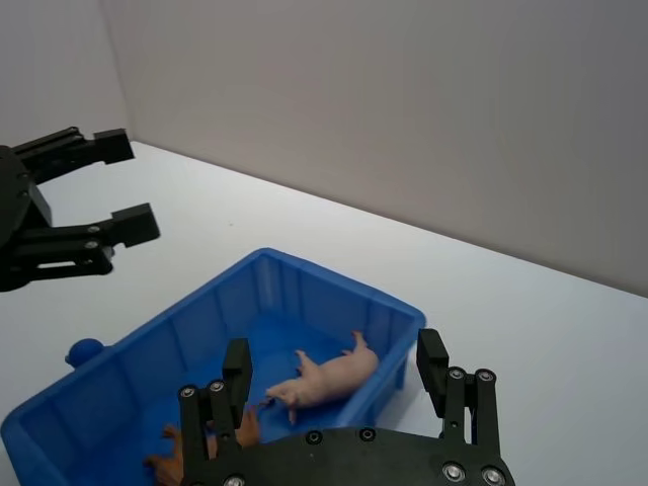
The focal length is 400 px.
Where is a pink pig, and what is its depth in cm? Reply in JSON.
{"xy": [327, 382], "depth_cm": 31.1}
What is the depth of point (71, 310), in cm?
43.6
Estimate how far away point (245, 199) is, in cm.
63.4
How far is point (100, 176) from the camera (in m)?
0.717
